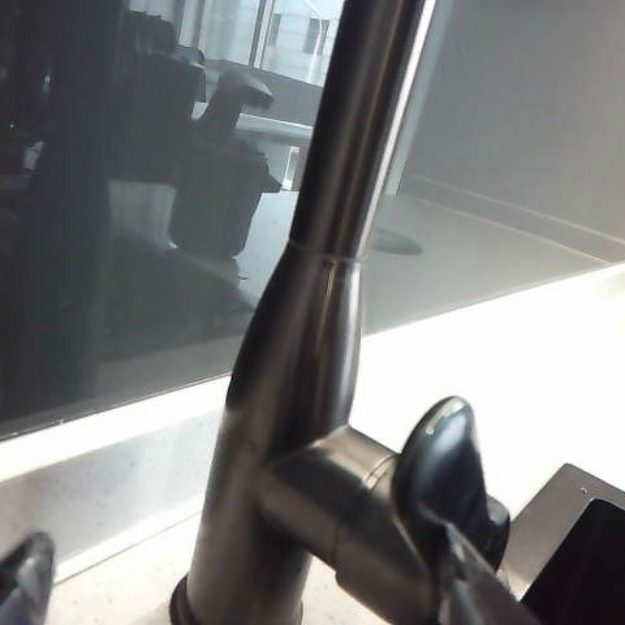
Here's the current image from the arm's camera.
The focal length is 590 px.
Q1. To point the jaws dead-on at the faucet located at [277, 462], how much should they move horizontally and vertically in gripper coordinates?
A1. right: 0.2cm, then down: 4.5cm

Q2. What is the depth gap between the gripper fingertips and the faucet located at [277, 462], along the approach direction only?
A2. 6.8cm

